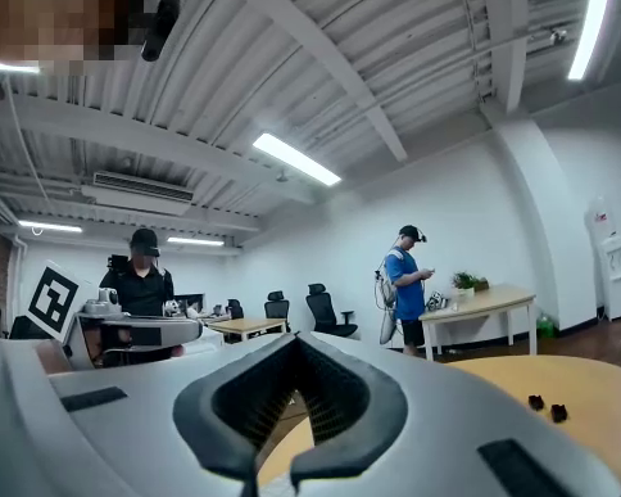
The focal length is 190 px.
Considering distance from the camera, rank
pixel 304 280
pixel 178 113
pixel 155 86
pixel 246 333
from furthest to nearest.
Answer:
1. pixel 304 280
2. pixel 246 333
3. pixel 178 113
4. pixel 155 86

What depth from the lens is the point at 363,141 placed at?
2.520 meters

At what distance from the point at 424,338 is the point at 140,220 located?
524.9 cm

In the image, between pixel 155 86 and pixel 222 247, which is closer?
pixel 155 86

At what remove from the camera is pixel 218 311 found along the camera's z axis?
4.385 metres

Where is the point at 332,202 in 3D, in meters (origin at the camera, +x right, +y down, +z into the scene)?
(0.403, -0.817, 3.364)

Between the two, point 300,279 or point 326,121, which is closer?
point 326,121

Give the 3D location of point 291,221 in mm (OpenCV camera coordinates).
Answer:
(-382, -556, 3943)

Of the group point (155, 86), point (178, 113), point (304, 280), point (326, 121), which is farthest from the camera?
point (304, 280)

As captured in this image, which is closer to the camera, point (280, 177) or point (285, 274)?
point (280, 177)

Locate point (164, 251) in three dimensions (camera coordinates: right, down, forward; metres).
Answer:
(-3.398, 0.097, 3.847)

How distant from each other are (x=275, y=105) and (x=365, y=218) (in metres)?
2.043

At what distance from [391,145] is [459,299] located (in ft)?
6.412

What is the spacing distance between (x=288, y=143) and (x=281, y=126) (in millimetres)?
707

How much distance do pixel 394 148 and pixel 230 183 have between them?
2.546 metres

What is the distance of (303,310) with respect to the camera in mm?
3660

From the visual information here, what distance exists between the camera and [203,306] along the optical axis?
4582 millimetres

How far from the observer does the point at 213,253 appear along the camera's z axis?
4.642 meters

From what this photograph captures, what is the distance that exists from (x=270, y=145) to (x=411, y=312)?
1957mm

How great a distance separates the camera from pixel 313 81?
1.500m

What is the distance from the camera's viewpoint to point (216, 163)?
2.035 metres

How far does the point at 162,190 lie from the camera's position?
2.208 m

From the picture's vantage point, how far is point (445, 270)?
7.382 feet
